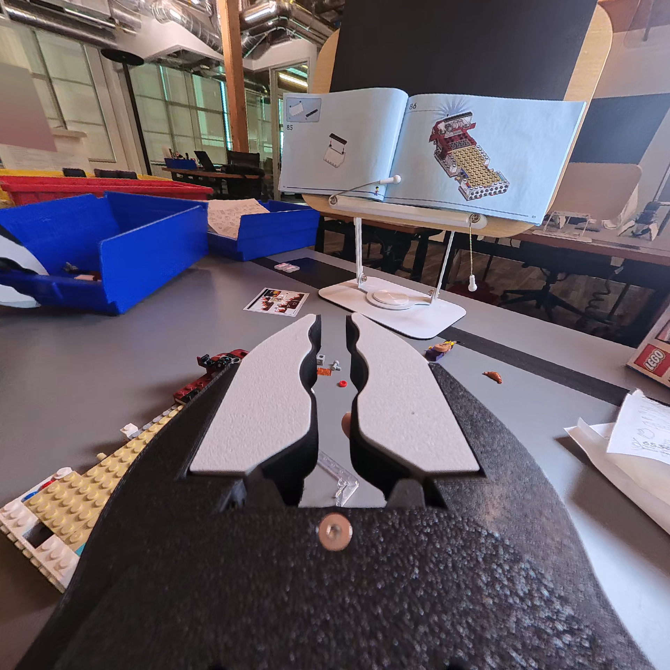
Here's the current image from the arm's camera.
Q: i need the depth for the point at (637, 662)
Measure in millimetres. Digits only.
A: 40
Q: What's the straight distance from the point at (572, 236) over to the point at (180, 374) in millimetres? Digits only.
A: 1663
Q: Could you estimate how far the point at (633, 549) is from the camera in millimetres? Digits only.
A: 179
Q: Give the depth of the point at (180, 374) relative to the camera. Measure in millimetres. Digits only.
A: 295
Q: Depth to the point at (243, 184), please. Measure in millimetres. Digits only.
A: 3315
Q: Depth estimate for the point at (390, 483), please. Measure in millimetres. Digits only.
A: 70
